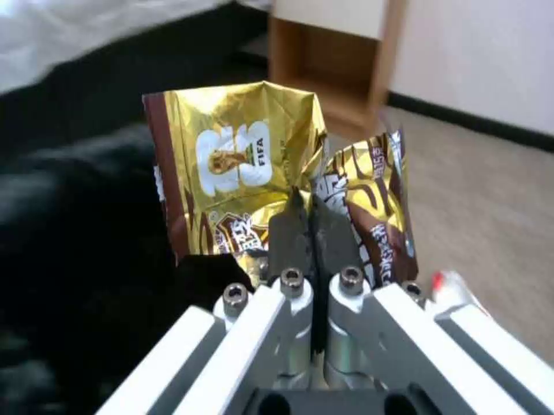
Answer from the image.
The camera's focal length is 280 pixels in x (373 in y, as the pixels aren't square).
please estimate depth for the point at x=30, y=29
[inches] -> 17 inches
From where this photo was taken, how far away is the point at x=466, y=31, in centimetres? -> 98 centimetres
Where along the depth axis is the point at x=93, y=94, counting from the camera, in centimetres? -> 60 centimetres
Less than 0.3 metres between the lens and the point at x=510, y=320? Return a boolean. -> false
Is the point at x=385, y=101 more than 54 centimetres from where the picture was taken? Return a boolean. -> true
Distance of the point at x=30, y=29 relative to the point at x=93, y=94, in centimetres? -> 17 centimetres
